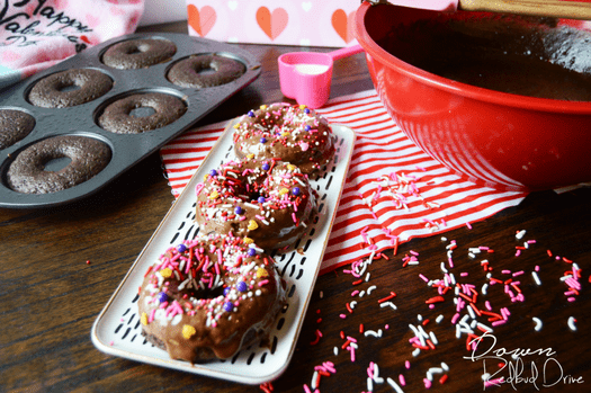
In camera coordinates, the red and white striped cloth has a depth of 40.9 centimetres.
Relative to the camera, the pink measuring spoon sits at a depth of 48.0 centimetres.
Along the camera's viewing axis, the donut with sprinkles @ (209, 298) is 31.5 centimetres out.
